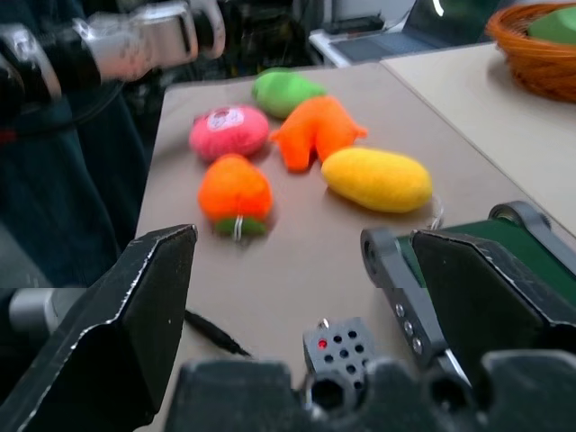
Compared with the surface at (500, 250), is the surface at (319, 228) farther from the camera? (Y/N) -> Y
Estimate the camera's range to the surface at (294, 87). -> It's 18.9 in away.
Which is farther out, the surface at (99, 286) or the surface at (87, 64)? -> I think the surface at (87, 64).
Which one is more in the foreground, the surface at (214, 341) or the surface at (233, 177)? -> The surface at (214, 341), by the look of it.
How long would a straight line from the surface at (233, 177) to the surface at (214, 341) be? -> Looks like 5.7 in.
